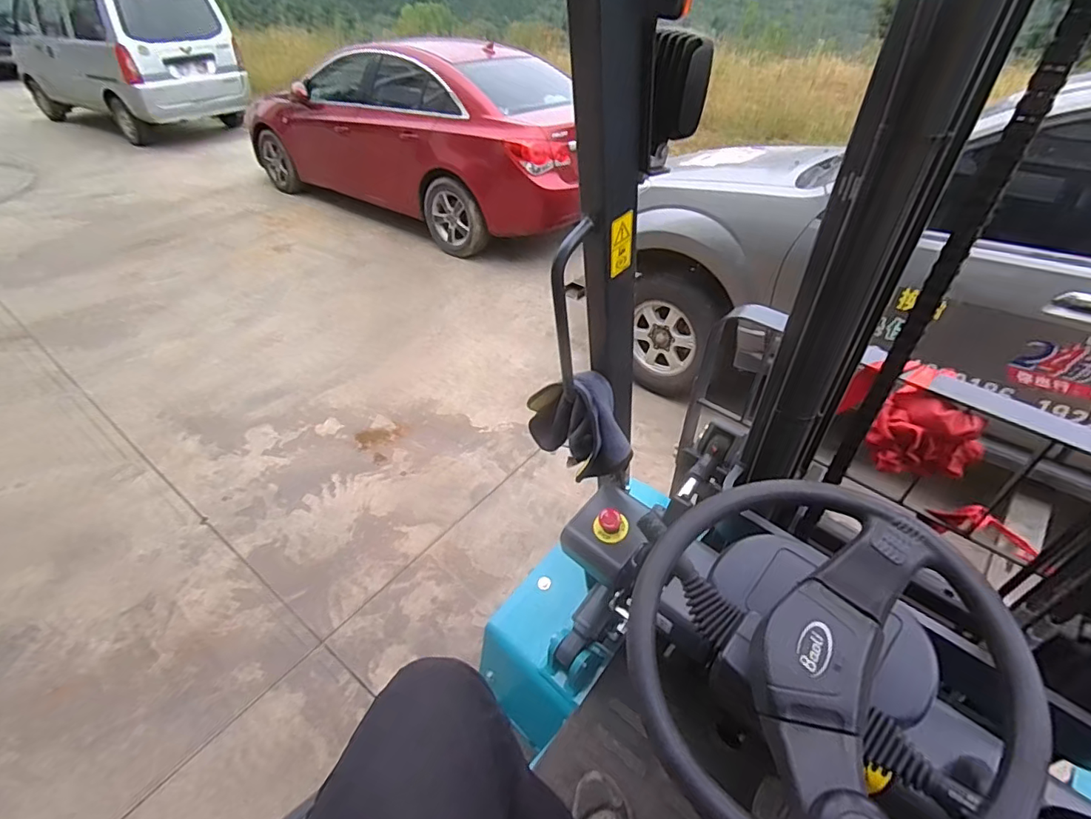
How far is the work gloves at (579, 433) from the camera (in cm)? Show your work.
Edges: (577, 373), (612, 474)
Physical size ≈ 16.1 cm
Size in the image = √((612 - 577)² + (474 - 373)²) = 107 px
Focal length ≈ 510 px
Depth = focal length · physical size / size in the image = 510 · 16.1 / 107 = 76.7 cm
